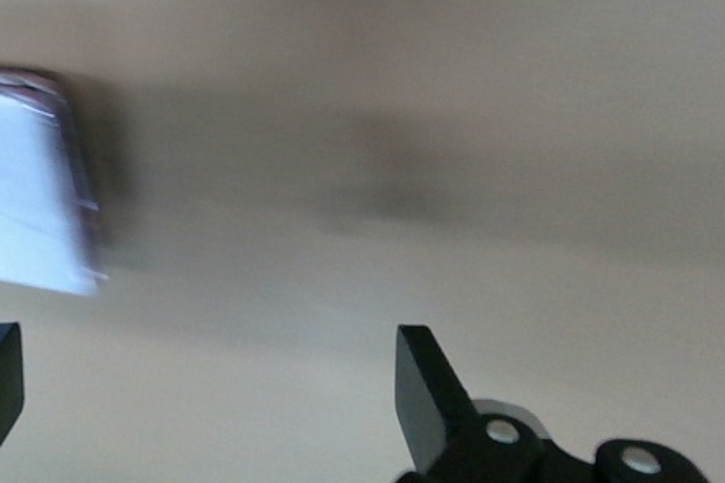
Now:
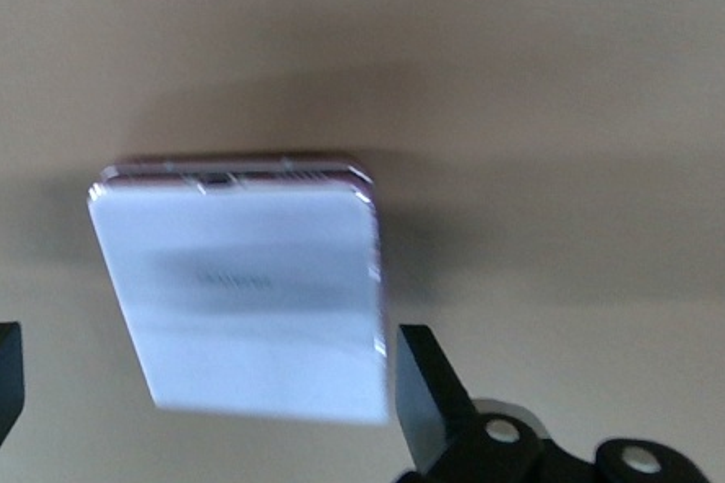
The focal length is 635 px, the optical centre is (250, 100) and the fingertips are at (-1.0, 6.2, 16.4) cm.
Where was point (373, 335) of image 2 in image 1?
[62, 222]
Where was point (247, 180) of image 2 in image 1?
out of view
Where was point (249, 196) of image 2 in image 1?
out of view
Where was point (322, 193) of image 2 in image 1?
[8, 100]
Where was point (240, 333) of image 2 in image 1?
out of view
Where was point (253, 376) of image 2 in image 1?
out of view
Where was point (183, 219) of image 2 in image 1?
out of view
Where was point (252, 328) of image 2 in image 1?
out of view
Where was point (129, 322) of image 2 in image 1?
out of view
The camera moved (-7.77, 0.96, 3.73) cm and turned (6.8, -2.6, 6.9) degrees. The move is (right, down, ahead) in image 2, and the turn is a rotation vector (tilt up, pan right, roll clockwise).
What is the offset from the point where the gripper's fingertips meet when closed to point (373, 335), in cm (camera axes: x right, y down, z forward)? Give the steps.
In image 1: (62, 222)
Lens distortion: small
With the camera's turn undone = (62, 222) rotated by (-6.8, 2.6, -6.9) degrees = (108, 321)
Shift in x = 108 - 373 = -265 px
Pixels from centre = 108 - 250 = -142 px
Depth = (focal length × move right - pixels from centre × move ahead) / shift = (635 × (-7.77) - (-142) × 3.73) / (-265) = (-4933.95 - (-529.66)) / (-265) = -4404.29 / (-265) = 16.6 cm
Right of the camera = (x - centre x) × depth / focal length = (373 - 250) × 16.6 / 635 = 3.2 cm
Down from the camera = (y - centre y) × depth / focal length = (335 - 100) × 16.6 / 635 = 6.1 cm
From the fingertips = (right, down, depth) - fingertips = (3.2, 6.1, 16.6) - (-1.0, 6.2, 16.4) = (4.2, -0.1, 0.2) cm
Would closing now pinch that exact spot? maybe
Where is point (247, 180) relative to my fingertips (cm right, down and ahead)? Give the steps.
In image 1: out of view, so can't triangulate
Depth ≈ 15.4 cm
Right of the camera = (x - centre x) × depth / focal length = (247 - 250) × 15.4 / 635 = -0.1 cm
Down from the camera = (y - centre y) × depth / focal length = (180 - 100) × 15.4 / 635 = 1.9 cm
From the fingertips = (right, down, depth) - fingertips = (-0.1, 1.9, 15.4) - (-1.0, 6.2, 16.4) = (0.9, -4.3, -1.0) cm
Would closing now pinch that exact spot? no
